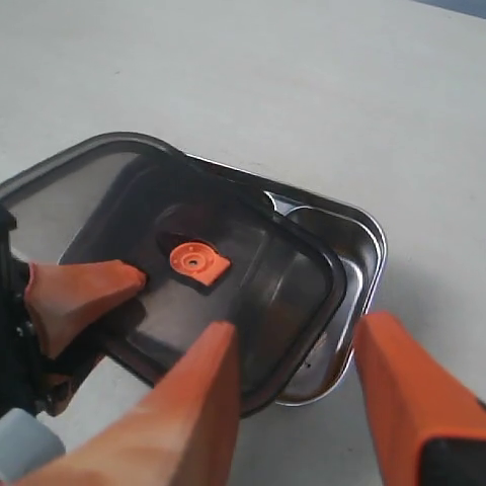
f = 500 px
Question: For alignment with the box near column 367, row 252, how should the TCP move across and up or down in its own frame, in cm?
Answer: right by 5.5, down by 8.5

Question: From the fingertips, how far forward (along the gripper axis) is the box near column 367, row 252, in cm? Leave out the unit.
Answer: 25.4

